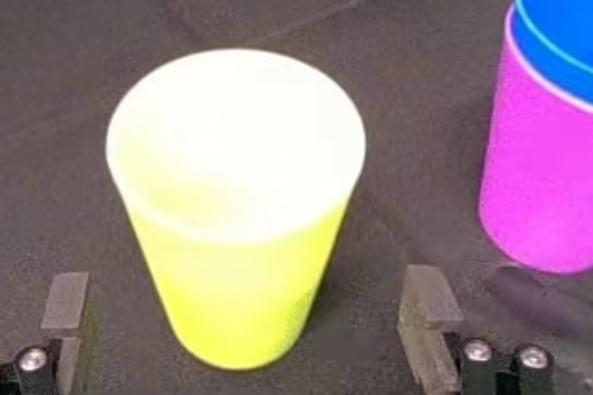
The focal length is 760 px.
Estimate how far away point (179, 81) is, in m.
0.205
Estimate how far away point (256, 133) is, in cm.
21.9
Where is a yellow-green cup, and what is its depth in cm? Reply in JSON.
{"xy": [237, 146], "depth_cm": 22.1}
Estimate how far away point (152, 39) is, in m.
0.343
